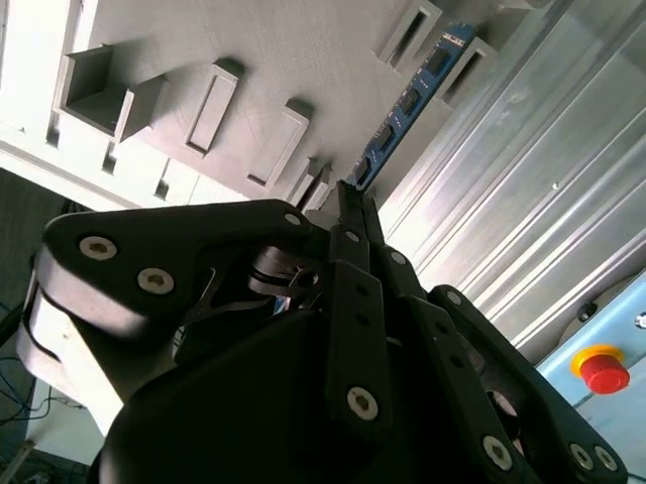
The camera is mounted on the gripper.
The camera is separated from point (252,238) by 10.2 centimeters.
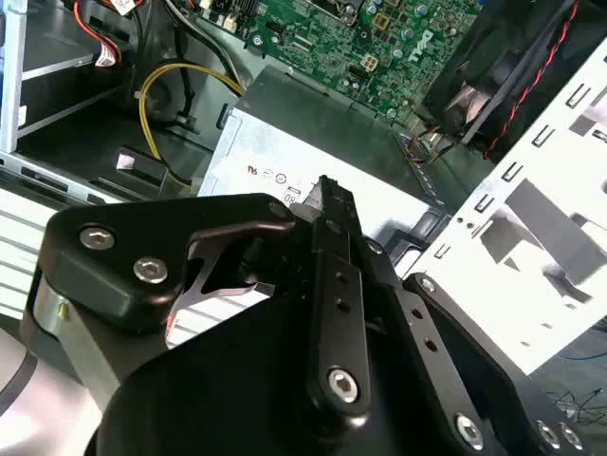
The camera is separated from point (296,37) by 31.0 centimeters.
